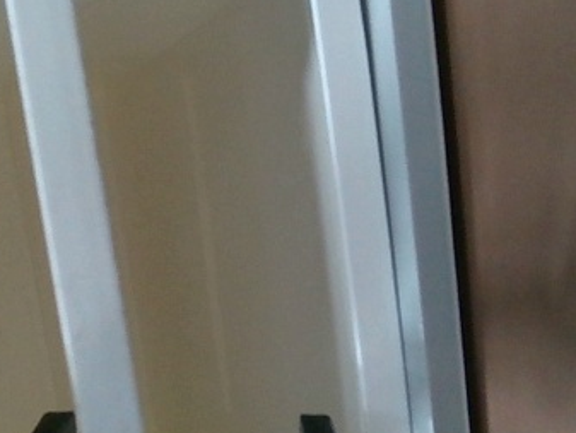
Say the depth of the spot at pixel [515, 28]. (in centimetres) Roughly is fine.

14

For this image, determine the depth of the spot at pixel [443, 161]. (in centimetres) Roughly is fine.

16

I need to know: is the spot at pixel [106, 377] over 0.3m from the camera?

No

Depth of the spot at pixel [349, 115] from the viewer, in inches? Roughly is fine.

6

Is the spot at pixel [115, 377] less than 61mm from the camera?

No

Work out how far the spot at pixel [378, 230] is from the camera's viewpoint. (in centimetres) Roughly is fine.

15

